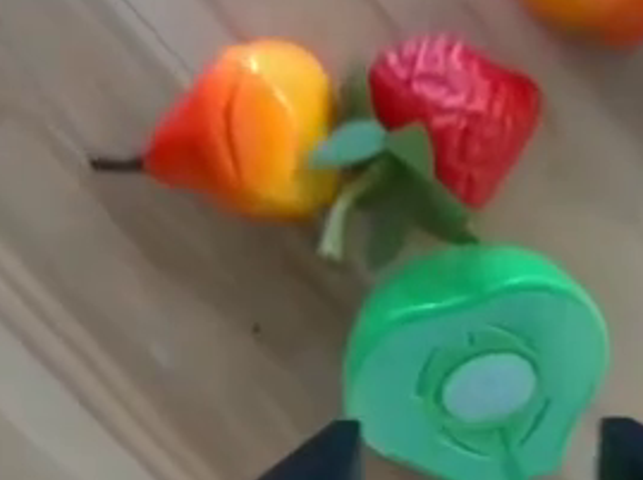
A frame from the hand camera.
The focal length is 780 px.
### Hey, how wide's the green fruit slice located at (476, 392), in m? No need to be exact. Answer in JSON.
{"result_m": 0.04}

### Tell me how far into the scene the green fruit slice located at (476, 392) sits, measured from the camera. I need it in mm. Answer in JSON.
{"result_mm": 133}

